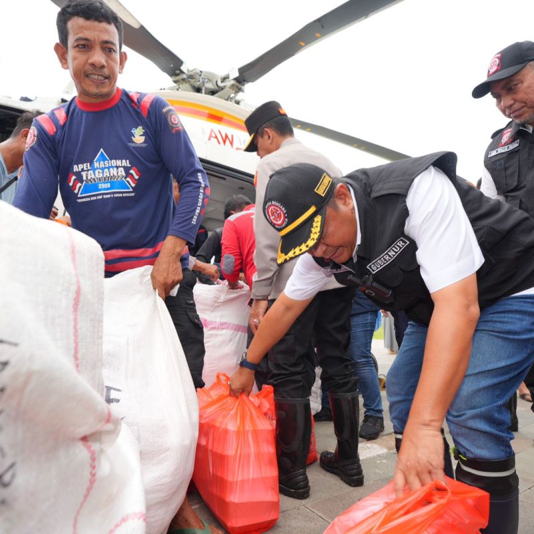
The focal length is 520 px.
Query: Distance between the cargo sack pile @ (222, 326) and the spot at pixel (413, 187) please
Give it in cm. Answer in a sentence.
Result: Between the cargo sack pile @ (222, 326) and the spot at pixel (413, 187), the distance is 136 centimetres.
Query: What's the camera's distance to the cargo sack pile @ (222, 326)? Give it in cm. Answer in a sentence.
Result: The cargo sack pile @ (222, 326) appears at a camera distance of 244 centimetres.
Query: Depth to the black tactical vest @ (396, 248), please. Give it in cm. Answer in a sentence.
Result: From where the picture was taken, the black tactical vest @ (396, 248) is about 131 centimetres away.
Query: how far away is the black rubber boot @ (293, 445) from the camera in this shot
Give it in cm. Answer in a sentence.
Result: From the lens, the black rubber boot @ (293, 445) is about 187 centimetres away.
